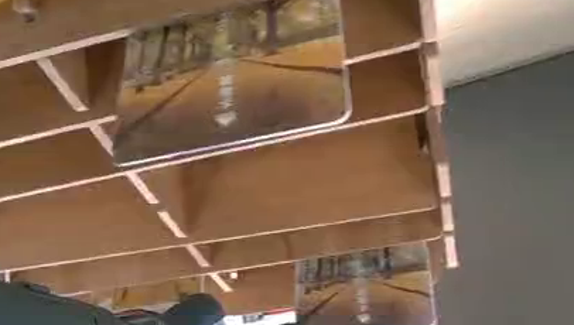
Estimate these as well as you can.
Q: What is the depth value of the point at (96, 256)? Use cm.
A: 24.2
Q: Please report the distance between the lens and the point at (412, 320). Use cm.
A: 21.1
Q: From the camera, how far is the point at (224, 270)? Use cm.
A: 24.6
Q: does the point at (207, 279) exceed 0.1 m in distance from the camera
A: Yes.
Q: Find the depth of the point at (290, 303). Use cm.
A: 25.8
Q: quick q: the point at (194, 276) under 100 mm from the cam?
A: No.
